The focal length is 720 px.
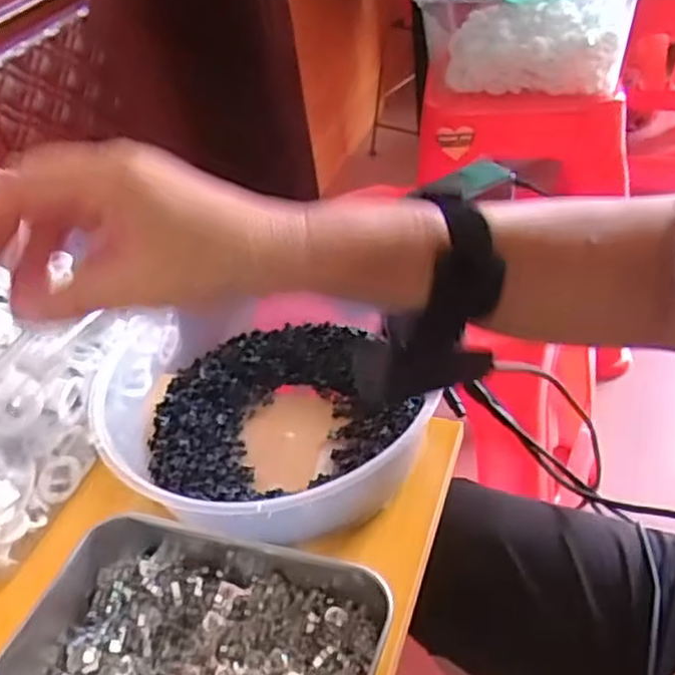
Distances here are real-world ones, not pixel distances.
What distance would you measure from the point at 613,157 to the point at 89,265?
0.973 m

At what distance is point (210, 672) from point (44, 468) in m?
0.194

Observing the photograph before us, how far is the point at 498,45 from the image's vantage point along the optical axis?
997mm

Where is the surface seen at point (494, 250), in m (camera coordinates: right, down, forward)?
(0.073, -0.040, 0.328)

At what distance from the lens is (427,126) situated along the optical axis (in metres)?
1.045

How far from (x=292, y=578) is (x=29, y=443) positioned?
0.694 ft

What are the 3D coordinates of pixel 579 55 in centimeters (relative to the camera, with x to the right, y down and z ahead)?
(32.5, -37.8, 95.1)

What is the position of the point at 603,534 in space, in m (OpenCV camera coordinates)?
(0.201, 0.149, 0.533)

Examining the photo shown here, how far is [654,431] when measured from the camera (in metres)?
0.829

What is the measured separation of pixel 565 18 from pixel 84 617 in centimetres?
95.1

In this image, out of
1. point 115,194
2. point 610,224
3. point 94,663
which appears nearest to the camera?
point 115,194

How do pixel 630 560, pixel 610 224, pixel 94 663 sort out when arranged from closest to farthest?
pixel 610 224, pixel 94 663, pixel 630 560

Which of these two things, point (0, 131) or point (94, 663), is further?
point (0, 131)

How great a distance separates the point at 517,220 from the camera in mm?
335

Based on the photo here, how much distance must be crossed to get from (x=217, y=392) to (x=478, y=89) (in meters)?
0.676

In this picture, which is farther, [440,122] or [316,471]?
[440,122]

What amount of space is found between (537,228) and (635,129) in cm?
168.6

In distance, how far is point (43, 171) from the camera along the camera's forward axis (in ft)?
0.907

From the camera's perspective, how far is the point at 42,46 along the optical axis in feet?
4.006

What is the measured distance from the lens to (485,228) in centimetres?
32.7

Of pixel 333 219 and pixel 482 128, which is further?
pixel 482 128

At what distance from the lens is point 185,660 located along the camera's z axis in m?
0.422

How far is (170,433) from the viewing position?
544 millimetres
